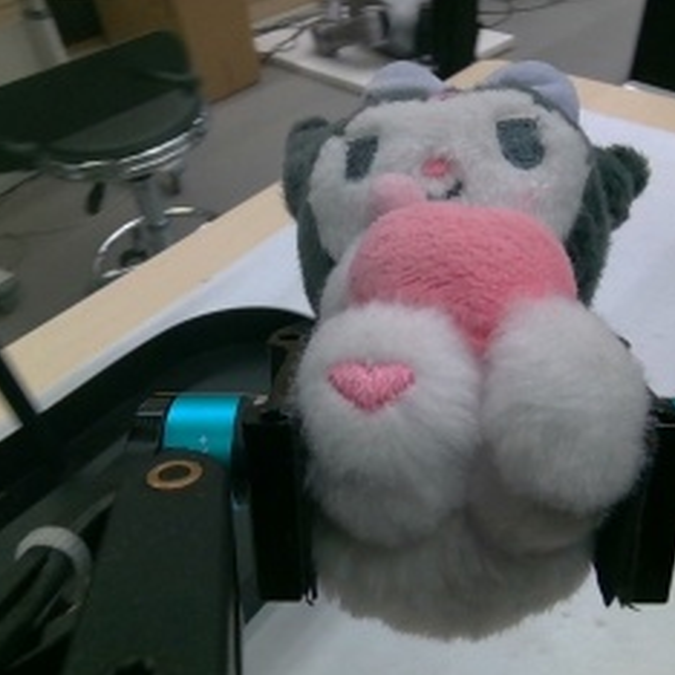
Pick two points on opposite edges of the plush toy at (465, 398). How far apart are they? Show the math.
Actual span ≈ 7.6 cm
Endpoints: (465, 90), (465, 636)
Apparent span = 636 - 90 = 546 px
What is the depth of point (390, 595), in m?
0.08
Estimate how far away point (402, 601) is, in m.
0.08
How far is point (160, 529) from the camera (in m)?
0.06
